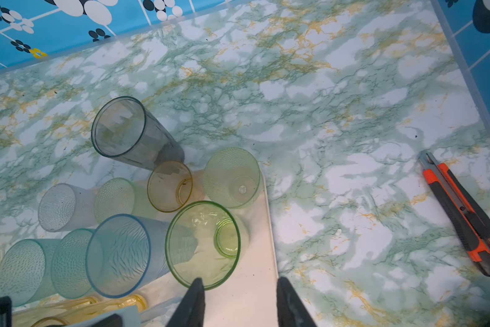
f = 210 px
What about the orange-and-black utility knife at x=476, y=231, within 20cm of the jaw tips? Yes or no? No.
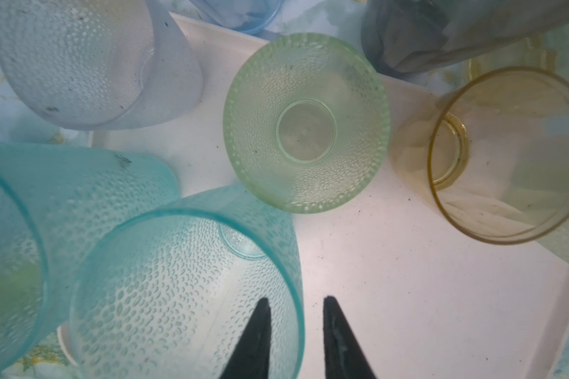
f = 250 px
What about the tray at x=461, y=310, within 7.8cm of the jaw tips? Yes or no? No.
